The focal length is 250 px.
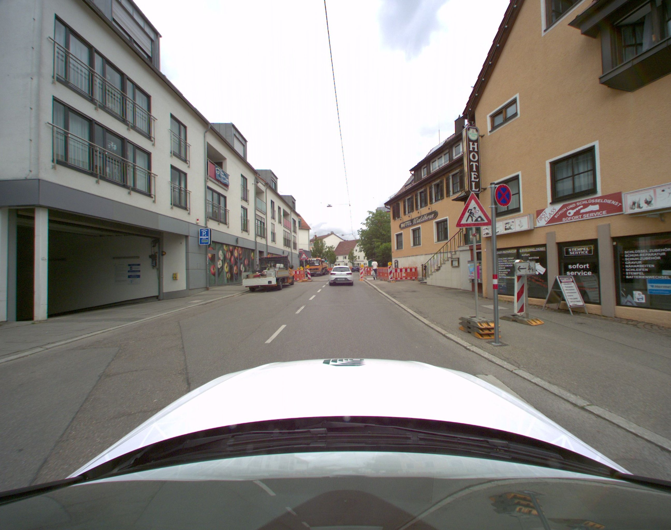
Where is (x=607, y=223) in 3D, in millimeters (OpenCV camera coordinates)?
(6880, -1020, 6464)

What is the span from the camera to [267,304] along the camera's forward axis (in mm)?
9943

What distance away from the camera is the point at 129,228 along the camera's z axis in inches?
493

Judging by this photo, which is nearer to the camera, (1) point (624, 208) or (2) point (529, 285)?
(1) point (624, 208)

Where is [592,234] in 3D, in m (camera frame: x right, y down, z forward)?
(6.84, -0.78, 6.80)

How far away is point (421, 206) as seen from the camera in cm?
1977

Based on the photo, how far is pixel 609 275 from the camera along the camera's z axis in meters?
6.43

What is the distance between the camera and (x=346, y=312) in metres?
7.83

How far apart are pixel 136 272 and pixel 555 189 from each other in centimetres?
2001

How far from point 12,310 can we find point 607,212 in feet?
58.6

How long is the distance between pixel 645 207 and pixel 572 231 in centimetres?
158

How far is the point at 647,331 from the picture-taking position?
5.03 metres

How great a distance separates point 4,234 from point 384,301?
12.9 metres

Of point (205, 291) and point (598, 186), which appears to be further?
point (205, 291)

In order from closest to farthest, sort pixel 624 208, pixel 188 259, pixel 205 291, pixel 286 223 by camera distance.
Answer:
1. pixel 624 208
2. pixel 188 259
3. pixel 205 291
4. pixel 286 223

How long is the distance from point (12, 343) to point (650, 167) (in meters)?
14.6

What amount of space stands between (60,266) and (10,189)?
9968mm

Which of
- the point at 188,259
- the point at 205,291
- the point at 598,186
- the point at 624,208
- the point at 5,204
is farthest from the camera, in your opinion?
the point at 205,291

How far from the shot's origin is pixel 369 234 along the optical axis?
3588 cm

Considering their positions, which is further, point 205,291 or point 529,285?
point 205,291

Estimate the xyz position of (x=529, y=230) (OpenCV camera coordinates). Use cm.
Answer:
(634, -109, 840)

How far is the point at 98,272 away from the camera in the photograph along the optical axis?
14.9m

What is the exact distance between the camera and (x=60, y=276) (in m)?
15.0
